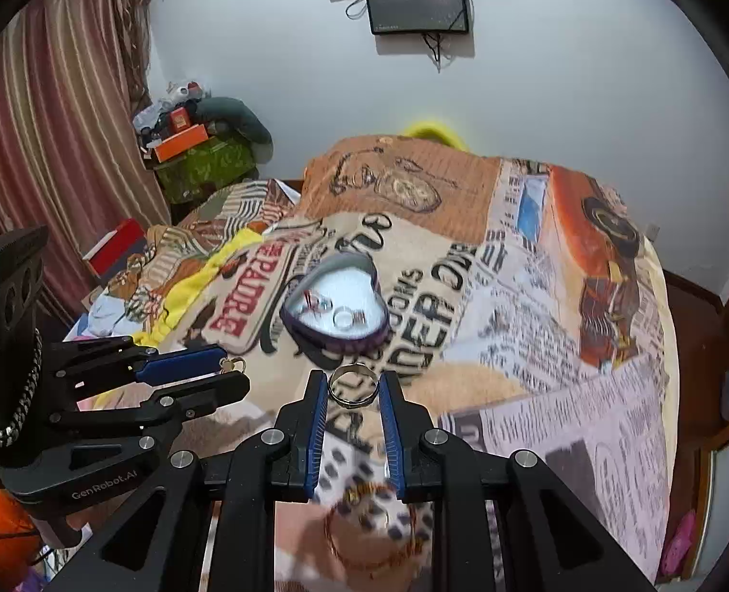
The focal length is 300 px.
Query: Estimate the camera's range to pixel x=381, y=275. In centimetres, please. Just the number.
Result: 33.1
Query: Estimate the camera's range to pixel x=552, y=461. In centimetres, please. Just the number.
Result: 18.0
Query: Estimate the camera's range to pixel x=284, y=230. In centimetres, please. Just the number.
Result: 51.2
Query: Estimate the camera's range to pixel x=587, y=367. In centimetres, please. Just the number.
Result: 24.3
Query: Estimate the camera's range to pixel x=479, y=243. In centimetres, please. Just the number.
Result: 40.4
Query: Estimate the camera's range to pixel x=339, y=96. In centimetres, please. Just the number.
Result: 120.0
